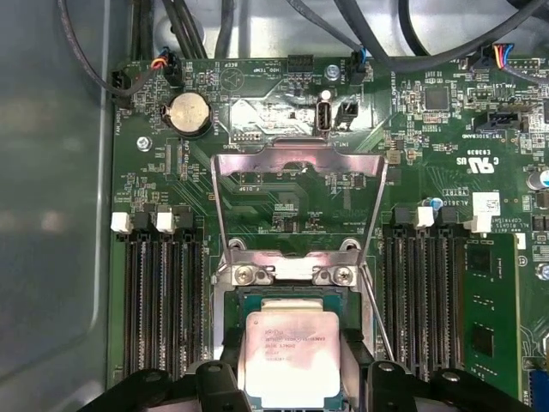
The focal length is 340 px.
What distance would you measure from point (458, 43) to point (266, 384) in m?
0.20

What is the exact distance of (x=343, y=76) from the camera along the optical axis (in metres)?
0.17

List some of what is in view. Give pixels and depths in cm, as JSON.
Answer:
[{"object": "cover", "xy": [257, 166], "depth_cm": 16.6}]

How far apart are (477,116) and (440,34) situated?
53 mm

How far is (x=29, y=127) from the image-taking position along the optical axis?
118mm

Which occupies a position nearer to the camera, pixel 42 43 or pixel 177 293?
pixel 42 43

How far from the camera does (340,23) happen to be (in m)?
0.19

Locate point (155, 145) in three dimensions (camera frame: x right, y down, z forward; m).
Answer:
(-0.059, -0.032, 0.171)

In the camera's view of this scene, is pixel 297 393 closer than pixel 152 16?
Yes

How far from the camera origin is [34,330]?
0.396 feet

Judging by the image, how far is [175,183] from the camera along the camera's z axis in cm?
16.9

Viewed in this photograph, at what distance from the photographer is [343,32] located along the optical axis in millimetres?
187

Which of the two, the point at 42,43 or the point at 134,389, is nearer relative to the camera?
the point at 134,389

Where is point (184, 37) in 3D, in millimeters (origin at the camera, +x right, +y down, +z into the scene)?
(-48, -94, 184)

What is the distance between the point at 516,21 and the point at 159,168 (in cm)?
18.2

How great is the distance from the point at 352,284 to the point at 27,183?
13.7cm

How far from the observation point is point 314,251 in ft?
0.52

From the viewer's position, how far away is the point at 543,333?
159 millimetres
